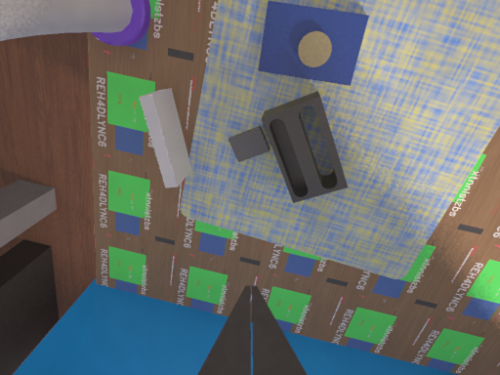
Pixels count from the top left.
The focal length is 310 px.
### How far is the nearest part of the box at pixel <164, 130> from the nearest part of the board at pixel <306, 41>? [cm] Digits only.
12.8

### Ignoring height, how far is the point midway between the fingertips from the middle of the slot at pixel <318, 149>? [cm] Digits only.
5.4

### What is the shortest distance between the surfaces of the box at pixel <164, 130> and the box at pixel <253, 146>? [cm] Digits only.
7.0

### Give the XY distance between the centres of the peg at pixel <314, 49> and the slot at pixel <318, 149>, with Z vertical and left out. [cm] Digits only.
11.9

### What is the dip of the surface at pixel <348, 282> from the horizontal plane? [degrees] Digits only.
0

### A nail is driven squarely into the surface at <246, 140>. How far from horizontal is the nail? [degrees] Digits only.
90

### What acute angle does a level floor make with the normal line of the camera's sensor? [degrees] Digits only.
64

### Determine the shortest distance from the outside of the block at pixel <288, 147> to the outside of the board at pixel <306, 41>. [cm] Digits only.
1.4

